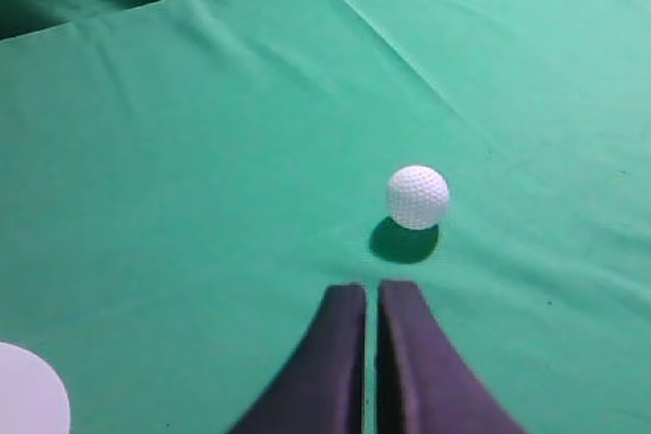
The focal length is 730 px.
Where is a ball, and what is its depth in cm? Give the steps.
Location: (416, 188)
Edge pixels: (418, 165), (418, 229)
Size in pixels = 229 - 165 = 64 px
Actual size ≈ 3.6 cm
Distance = focal length × actual size / size in pixels = 730 × 3.6 / 64 = 41.1 cm
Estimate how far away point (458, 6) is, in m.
0.632
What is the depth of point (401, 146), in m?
0.494
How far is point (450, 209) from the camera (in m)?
0.450
